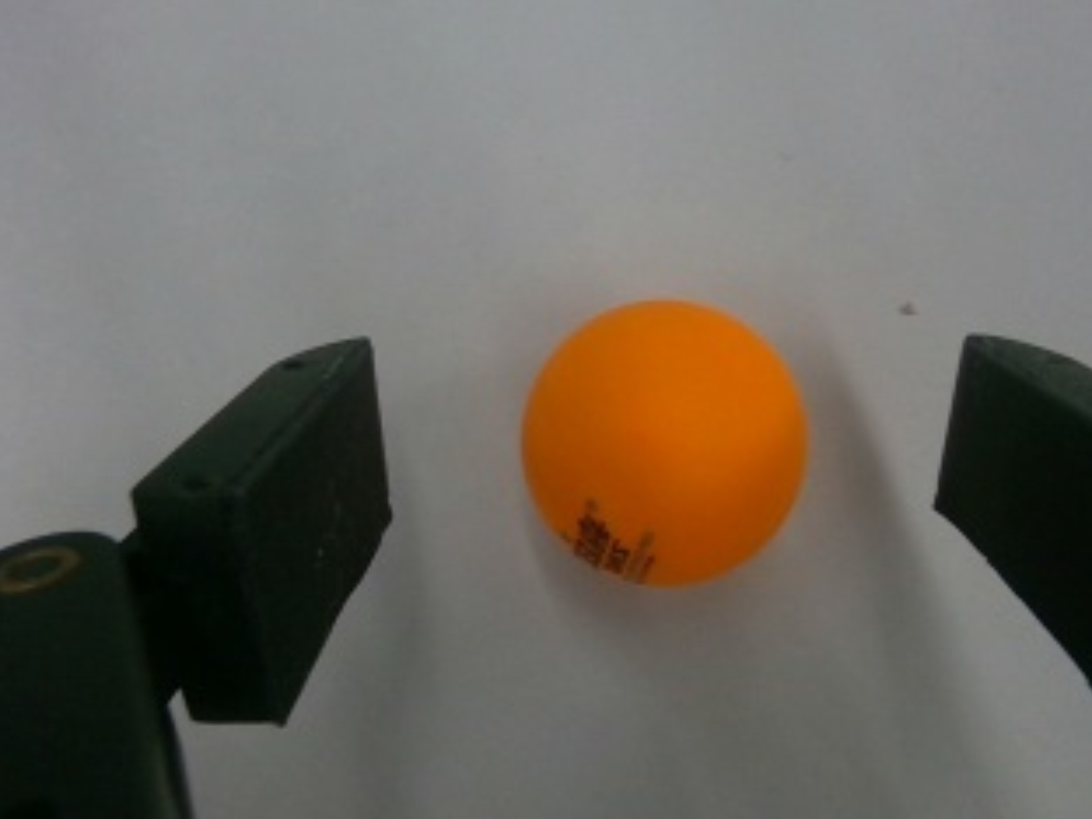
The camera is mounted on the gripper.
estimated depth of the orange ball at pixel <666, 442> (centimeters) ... 9
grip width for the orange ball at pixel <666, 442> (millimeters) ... 37
